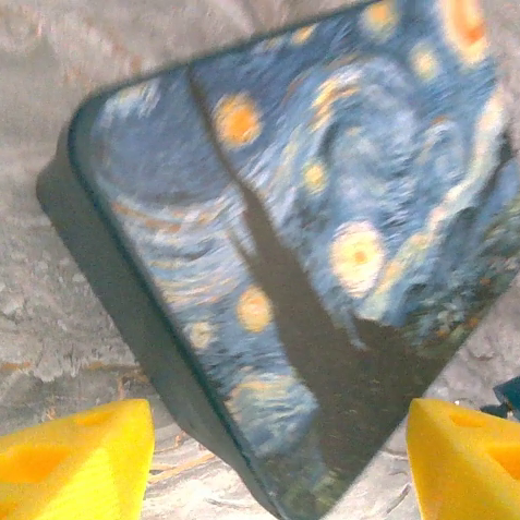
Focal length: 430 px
I need to line up with the starry-night box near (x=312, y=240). How far sideways? No need to be exact.
1 centimetre right.
how much further does the gripper need to advance to be level with the starry-night box
A: 4 centimetres B: 16 centimetres C: 2 centimetres D: 8 centimetres
A
quick one: wrist camera frame, up or down for the fingers to point at the starry-night box
A: up B: down
A
